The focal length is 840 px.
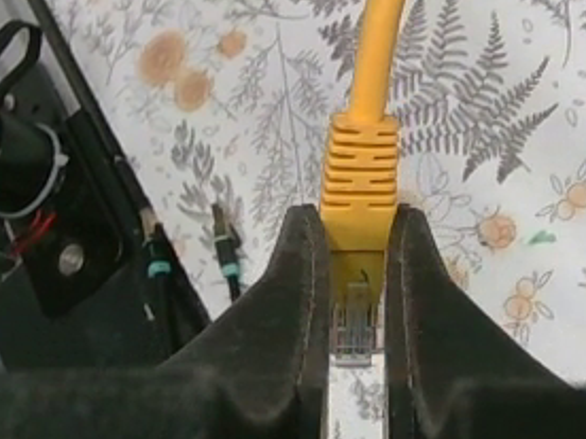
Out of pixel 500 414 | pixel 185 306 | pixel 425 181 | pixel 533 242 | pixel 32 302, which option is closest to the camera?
pixel 500 414

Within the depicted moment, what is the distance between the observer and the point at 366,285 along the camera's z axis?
0.453 feet

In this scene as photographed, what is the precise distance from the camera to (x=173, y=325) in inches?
19.61

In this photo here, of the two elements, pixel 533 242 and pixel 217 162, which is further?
pixel 217 162

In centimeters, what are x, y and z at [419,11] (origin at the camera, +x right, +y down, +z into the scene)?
(7.2, -11.9, 46.5)

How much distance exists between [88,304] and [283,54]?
0.641ft

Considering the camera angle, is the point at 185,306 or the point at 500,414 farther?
the point at 185,306

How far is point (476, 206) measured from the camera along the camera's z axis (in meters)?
0.417

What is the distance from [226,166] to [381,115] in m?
0.375

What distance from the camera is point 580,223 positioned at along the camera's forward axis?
0.387 m

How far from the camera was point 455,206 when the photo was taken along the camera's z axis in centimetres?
42.3

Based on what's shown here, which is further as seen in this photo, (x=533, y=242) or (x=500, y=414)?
(x=533, y=242)

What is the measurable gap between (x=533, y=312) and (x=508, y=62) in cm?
13.2

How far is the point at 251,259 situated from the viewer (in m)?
0.478

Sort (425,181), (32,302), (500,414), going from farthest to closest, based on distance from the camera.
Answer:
(32,302)
(425,181)
(500,414)

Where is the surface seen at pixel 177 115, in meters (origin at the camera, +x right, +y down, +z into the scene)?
(-0.073, -0.067, 0.538)

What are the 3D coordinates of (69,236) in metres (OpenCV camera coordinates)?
(-0.141, 0.009, 0.551)

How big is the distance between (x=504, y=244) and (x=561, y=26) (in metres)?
0.119

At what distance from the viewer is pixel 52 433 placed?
1.40 inches

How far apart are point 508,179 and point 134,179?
0.805 feet

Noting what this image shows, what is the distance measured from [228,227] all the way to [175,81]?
0.402 ft

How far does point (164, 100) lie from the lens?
1.797ft

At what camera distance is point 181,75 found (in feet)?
1.792
